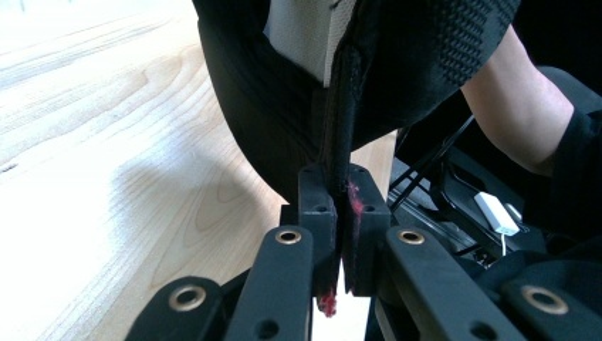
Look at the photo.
Operator: Please compare point (188, 151) and point (470, 43) and say which is nearer to the camera.
[1] point (470, 43)
[2] point (188, 151)
Robot: 1
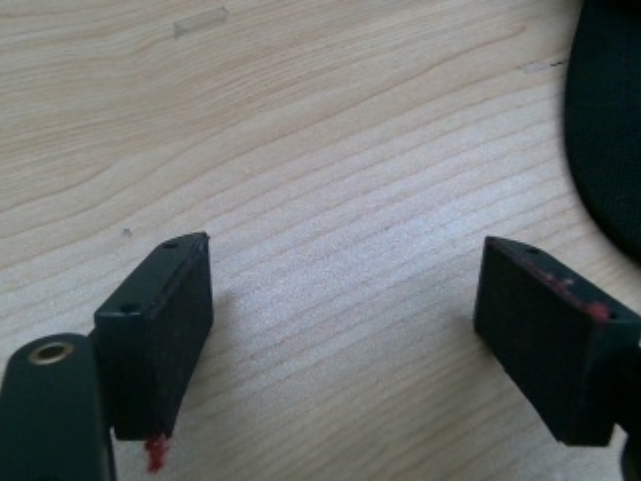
Operator: Please compare point (205, 421) and point (153, 75) and say which is nearer to the camera.
[1] point (205, 421)
[2] point (153, 75)
Robot: 1
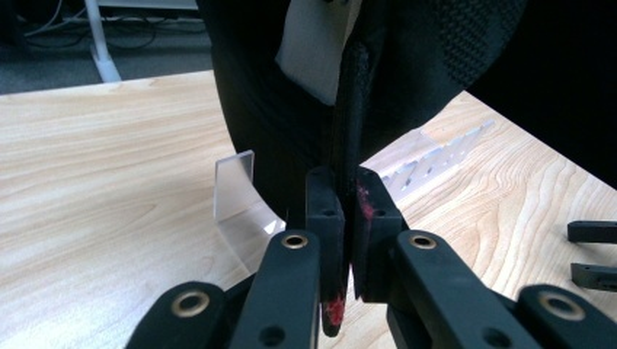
Operator: Please compare point (41, 87) and point (365, 310) and say which is nearer to the camera.
[1] point (365, 310)
[2] point (41, 87)
Robot: 1
